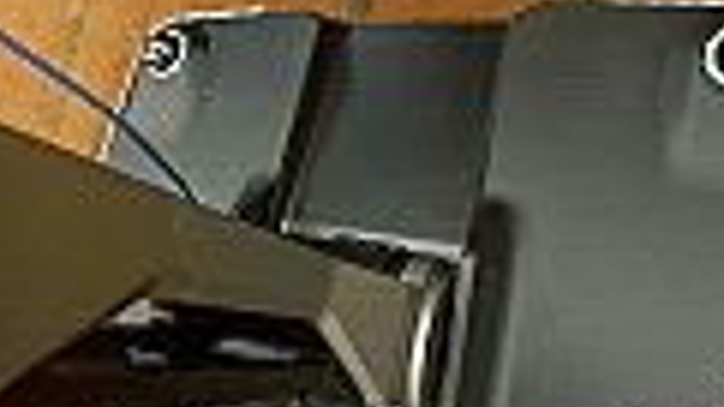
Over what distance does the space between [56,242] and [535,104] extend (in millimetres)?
352

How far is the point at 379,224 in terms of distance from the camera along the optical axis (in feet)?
1.51

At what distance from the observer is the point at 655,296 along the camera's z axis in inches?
13.98

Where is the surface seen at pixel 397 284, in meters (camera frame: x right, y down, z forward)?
(0.023, 0.052, 0.347)

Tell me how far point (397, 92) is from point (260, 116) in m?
0.13

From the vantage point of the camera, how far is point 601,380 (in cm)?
35.1

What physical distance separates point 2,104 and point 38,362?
1.19 m

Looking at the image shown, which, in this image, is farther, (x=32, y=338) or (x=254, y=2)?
(x=254, y=2)

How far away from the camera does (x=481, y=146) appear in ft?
1.45

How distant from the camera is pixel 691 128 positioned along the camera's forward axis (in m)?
0.37

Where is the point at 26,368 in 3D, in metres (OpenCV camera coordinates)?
(-0.084, 0.041, 0.140)

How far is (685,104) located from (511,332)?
20.5cm

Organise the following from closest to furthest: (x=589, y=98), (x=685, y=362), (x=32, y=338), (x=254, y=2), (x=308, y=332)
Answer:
(x=32, y=338) < (x=308, y=332) < (x=685, y=362) < (x=589, y=98) < (x=254, y=2)

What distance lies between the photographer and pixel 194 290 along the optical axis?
0.19 m

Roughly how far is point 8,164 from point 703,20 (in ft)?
1.42

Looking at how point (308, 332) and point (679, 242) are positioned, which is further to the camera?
point (679, 242)

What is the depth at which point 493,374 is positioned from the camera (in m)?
0.37

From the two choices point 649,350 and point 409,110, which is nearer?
point 649,350

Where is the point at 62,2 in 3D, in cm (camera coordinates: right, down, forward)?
(-59.3, -40.0, 109.9)

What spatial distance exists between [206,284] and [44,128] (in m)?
1.05

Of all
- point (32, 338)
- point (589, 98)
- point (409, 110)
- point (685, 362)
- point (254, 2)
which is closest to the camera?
point (32, 338)

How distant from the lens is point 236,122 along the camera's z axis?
529 mm

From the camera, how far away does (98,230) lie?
156 millimetres
